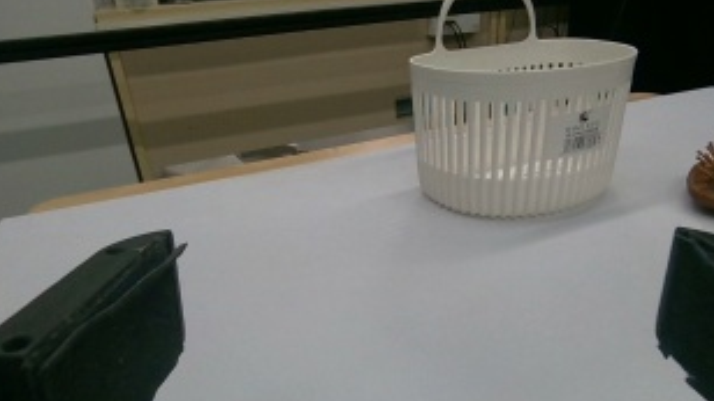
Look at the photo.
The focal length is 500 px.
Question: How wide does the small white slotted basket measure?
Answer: Approx. 0.146 metres

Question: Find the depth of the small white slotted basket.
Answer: Approx. 0.305 metres

